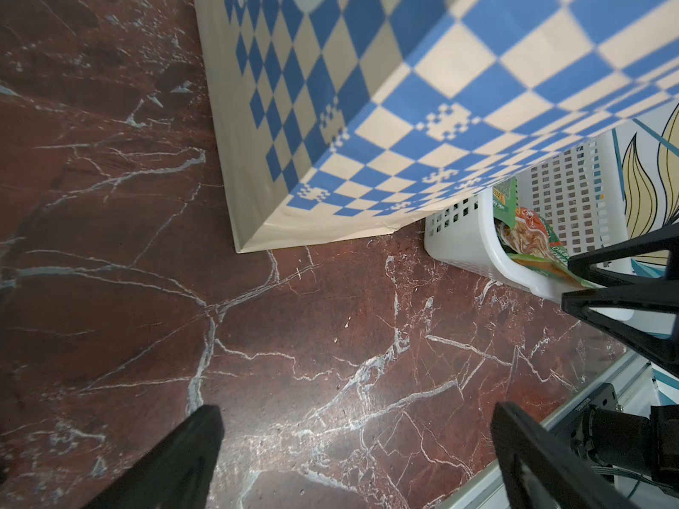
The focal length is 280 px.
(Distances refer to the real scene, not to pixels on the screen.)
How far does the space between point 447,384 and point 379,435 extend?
0.300 feet

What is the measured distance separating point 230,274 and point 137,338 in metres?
0.063

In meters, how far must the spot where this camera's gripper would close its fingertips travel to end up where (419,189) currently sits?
0.083

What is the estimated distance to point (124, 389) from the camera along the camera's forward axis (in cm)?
17.5

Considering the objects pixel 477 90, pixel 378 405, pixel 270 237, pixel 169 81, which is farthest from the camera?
pixel 378 405

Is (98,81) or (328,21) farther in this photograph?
(98,81)

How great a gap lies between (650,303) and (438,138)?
195 mm

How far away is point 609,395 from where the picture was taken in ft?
1.396

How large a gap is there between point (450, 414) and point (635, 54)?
0.996ft

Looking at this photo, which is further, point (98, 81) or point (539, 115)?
point (98, 81)

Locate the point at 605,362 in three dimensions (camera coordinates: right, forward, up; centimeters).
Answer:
(45.4, 45.9, -17.2)

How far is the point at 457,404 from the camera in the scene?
11.43 inches

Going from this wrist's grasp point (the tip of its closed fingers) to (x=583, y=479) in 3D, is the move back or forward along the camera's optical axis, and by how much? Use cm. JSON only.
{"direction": "back", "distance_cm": 3.6}

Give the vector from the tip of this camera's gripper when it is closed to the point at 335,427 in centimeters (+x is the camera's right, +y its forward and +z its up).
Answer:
(-0.9, 13.2, -7.8)

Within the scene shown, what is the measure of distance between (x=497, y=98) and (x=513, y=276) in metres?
0.171

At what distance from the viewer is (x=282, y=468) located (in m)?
0.205

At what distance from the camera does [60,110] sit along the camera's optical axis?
184mm

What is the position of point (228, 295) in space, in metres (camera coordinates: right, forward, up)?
(-0.078, 0.209, -0.028)

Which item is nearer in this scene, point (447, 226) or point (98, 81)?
point (98, 81)

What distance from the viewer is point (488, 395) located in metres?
0.313

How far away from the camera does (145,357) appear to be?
0.181 m

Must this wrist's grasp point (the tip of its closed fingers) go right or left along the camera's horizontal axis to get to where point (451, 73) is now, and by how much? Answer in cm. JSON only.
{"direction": "right", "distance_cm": 1.8}

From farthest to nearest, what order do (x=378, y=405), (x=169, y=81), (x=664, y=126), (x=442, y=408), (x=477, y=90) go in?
1. (x=664, y=126)
2. (x=442, y=408)
3. (x=378, y=405)
4. (x=169, y=81)
5. (x=477, y=90)

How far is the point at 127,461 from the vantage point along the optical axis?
169mm

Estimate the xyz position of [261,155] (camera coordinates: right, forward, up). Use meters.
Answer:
(-0.035, 0.133, 0.042)

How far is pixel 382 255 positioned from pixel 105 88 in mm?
237

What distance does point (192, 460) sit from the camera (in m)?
0.082
